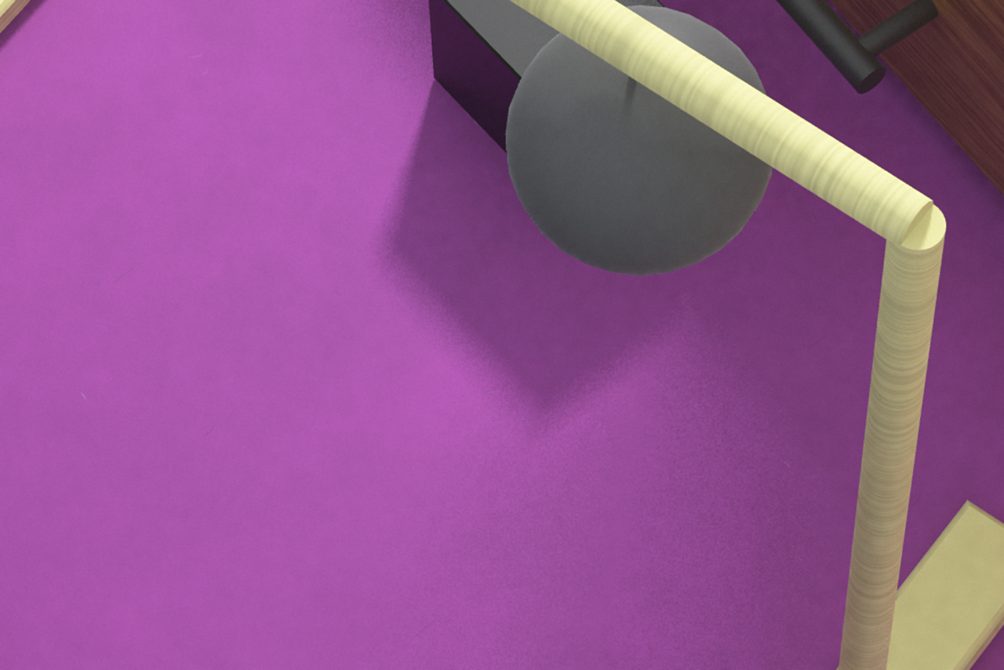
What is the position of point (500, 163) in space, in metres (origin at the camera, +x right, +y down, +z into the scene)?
(0.000, -0.054, 1.471)

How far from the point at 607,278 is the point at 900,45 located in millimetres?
116

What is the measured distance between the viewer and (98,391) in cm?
143.8

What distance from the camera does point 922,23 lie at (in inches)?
55.35

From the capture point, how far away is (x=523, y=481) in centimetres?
142.1

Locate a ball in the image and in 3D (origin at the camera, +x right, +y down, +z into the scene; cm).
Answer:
[629,158], at (3.1, -4.3, 112.8)

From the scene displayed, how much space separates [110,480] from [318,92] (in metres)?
0.148

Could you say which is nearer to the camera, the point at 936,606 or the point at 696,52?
the point at 696,52

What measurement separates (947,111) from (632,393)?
0.131 metres

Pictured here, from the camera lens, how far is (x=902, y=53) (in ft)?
4.757

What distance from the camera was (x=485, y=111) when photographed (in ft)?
4.800

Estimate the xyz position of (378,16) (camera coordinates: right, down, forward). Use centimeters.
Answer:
(-3.9, -10.2, 149.7)

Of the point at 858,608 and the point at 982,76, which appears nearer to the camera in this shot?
the point at 858,608

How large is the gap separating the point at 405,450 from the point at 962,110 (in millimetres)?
200

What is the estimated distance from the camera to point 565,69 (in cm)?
113.9

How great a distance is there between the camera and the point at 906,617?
138.5 centimetres

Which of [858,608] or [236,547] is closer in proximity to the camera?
[858,608]

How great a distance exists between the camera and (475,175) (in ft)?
4.822
